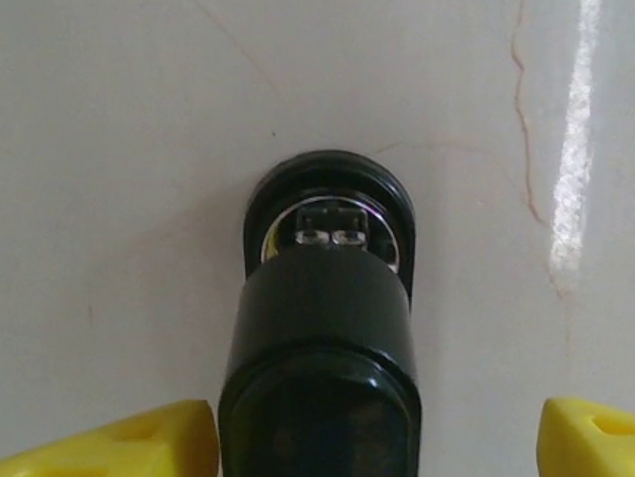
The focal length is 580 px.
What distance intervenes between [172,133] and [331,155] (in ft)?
0.108

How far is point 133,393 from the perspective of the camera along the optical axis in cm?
14.7

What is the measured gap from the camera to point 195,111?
0.392ft

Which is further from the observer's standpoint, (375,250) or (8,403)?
(8,403)

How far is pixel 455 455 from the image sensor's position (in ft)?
0.502

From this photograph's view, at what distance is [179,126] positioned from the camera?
0.396 feet

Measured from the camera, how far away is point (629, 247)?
12.9 centimetres

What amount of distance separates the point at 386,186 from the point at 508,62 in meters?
0.035

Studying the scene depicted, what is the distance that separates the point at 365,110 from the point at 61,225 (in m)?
0.070

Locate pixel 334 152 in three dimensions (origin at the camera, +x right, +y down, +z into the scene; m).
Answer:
(0.004, -0.018, 0.121)

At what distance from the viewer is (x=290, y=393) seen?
73mm

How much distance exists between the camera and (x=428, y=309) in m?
0.136

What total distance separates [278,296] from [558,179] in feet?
0.239

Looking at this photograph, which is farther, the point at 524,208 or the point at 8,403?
the point at 8,403

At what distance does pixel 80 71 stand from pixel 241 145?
0.112 feet

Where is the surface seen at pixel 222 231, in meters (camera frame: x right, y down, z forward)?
(-0.021, -0.002, 0.129)

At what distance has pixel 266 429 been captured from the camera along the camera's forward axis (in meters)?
0.075

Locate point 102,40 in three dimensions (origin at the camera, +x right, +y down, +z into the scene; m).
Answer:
(-0.042, -0.038, 0.115)

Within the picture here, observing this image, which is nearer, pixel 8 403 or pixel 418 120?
pixel 418 120

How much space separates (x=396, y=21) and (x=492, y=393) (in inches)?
3.66

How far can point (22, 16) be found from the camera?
0.371 feet
